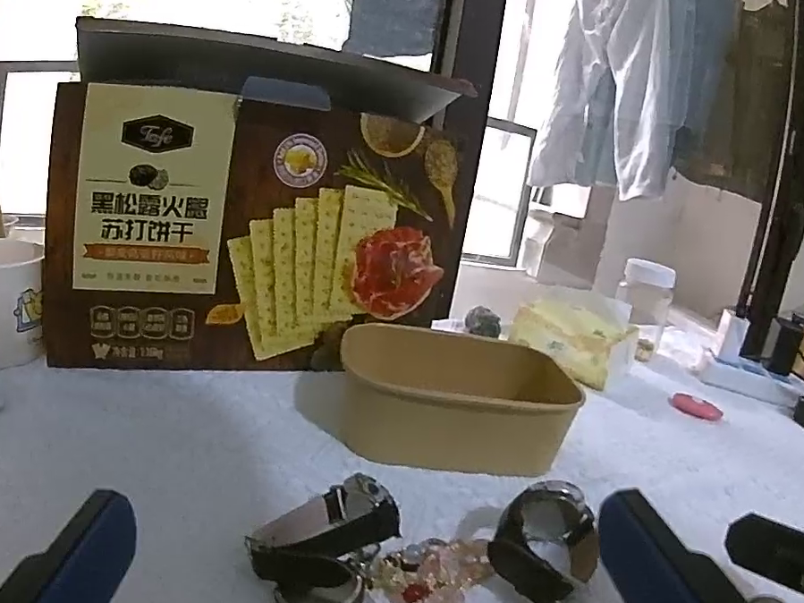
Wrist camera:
Based on real dimensions, which is larger, the tan paper tub @ <442, 401> or the cracker box @ <218, 231>?
Answer: The cracker box
When the tan paper tub @ <442, 401> is moved to the cracker box @ <218, 231>, does it go right or left in the photo?
Answer: Left
Relative to the photo, should the cracker box @ <218, 231> be pushed down or up so it arrives at the tan paper tub @ <442, 401>?
Answer: Down
